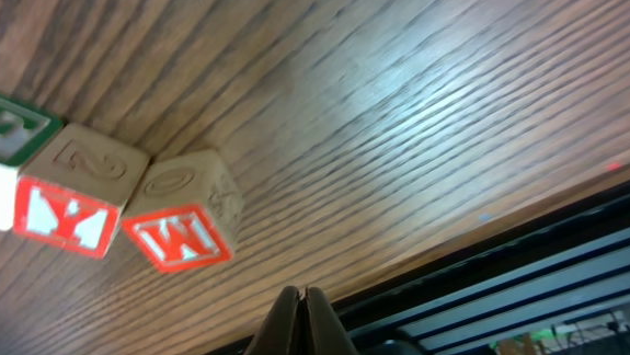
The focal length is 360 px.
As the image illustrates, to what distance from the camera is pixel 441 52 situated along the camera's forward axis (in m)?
0.115

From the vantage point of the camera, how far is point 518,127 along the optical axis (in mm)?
134

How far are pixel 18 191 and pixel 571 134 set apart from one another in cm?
19.1

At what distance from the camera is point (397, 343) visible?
0.619 feet

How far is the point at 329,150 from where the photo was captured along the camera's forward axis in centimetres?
13.7

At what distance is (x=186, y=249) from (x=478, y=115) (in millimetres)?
115

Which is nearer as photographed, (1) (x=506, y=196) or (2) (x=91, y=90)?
(2) (x=91, y=90)

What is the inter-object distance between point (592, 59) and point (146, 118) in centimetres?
15.2

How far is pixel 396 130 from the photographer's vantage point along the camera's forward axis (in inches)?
5.21

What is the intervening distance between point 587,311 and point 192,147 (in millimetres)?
205

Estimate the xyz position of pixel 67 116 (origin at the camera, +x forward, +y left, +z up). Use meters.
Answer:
(0.122, 0.088, 0.022)

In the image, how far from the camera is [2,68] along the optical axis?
11.0 centimetres

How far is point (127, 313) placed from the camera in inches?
7.96

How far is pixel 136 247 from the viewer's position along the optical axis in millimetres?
167

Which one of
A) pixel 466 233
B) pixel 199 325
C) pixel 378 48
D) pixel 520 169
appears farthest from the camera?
pixel 199 325

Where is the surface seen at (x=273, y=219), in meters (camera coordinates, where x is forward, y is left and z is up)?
(0.159, 0.019, -0.019)

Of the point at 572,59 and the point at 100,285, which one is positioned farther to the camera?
the point at 100,285

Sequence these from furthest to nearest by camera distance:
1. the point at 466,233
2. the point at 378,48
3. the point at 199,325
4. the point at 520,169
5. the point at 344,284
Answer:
the point at 199,325, the point at 344,284, the point at 466,233, the point at 520,169, the point at 378,48

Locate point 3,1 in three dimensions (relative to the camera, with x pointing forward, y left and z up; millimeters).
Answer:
(99, 90, 51)

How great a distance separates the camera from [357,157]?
13.9 cm

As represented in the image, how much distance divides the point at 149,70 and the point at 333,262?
119 mm

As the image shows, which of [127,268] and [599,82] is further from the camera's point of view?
[127,268]

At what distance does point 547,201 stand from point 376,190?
76 mm
